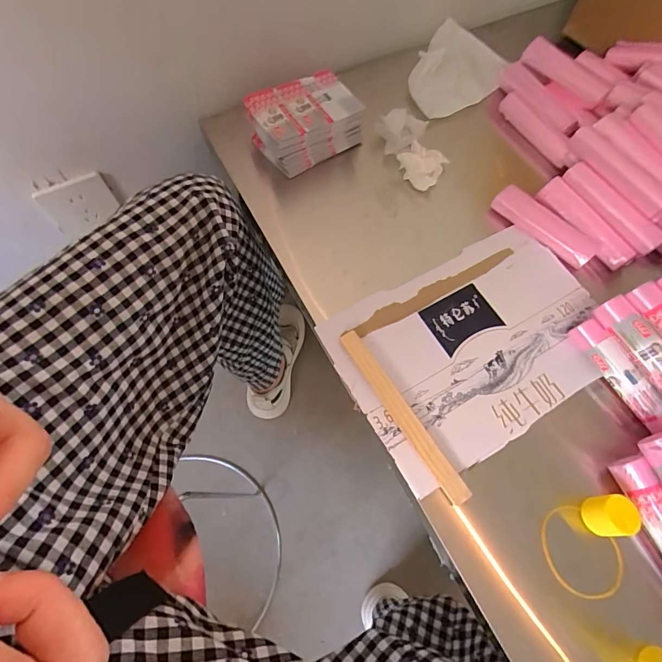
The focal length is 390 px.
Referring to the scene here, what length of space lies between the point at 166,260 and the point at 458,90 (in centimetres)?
44.8

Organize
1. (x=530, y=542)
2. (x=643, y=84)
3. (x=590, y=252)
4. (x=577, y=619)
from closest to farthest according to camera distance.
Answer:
(x=577, y=619) → (x=530, y=542) → (x=590, y=252) → (x=643, y=84)

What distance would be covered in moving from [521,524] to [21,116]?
0.667m

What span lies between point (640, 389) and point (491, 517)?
7.27 inches

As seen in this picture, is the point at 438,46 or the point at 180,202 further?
the point at 438,46

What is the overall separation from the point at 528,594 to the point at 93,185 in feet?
2.249

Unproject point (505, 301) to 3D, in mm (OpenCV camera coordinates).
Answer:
(184, -31, 411)

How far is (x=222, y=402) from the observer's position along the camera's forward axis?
801 millimetres

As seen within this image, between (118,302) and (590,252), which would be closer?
(118,302)

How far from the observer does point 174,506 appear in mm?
351

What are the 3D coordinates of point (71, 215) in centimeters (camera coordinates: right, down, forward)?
(-35.8, -16.0, 53.9)

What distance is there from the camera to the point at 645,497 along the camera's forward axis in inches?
12.44

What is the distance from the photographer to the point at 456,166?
0.489m

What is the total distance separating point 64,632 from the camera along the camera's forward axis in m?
0.120

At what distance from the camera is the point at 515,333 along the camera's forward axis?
395mm

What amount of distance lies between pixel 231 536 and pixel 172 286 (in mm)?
557

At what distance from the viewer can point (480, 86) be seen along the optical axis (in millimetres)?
541

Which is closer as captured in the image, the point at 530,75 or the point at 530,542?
the point at 530,542

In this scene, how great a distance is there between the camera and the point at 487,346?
38.7 cm

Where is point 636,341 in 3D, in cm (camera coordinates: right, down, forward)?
(27.3, 0.9, 34.9)

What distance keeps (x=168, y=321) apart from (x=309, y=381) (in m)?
0.478

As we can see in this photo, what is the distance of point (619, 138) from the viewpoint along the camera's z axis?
0.432 m

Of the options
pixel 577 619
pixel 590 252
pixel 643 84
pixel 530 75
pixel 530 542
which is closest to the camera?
pixel 577 619
